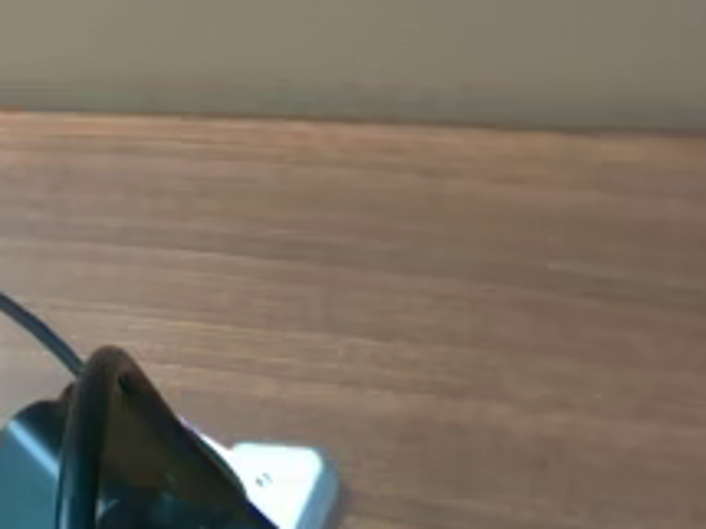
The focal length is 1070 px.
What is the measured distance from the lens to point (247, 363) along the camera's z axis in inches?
21.25

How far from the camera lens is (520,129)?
0.62 m

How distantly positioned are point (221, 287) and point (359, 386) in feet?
0.30

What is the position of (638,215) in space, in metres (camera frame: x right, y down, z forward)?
(0.135, -0.025, 0.585)

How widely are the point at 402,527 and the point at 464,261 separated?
14.5 cm

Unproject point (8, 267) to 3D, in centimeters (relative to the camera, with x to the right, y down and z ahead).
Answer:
(-19.2, 0.2, 57.5)

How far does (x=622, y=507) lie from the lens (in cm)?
50.0

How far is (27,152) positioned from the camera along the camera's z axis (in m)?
0.62

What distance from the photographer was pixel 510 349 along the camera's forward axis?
0.54 meters

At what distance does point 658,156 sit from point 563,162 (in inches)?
1.79

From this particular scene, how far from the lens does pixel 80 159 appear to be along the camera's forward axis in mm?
617

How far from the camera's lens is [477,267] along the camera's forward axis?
0.57 meters

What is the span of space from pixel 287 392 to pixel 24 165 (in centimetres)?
22.1

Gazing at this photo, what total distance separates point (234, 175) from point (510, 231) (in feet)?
0.49

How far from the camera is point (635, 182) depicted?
59.6cm

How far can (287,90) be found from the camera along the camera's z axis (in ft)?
2.05

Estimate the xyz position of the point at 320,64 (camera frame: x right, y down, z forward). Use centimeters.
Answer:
(-2.0, -11.1, 60.5)

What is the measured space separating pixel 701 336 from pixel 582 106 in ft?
0.46
